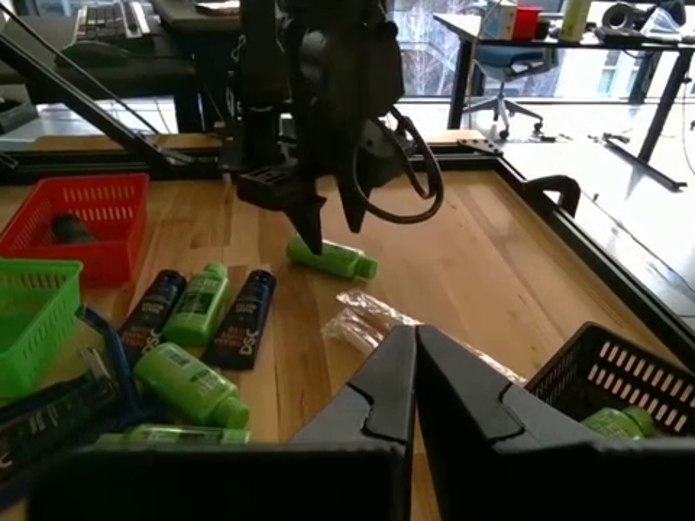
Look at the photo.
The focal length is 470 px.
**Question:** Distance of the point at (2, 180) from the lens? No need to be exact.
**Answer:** About 640 mm

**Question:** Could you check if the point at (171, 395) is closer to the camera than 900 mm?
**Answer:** Yes

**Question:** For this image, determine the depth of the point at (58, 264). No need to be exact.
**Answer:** About 412 mm

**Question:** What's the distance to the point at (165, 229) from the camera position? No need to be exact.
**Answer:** About 572 mm

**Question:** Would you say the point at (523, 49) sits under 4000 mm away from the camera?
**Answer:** Yes

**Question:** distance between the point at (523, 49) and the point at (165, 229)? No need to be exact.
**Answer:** About 3146 mm

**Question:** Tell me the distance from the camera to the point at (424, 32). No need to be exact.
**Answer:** About 3316 mm

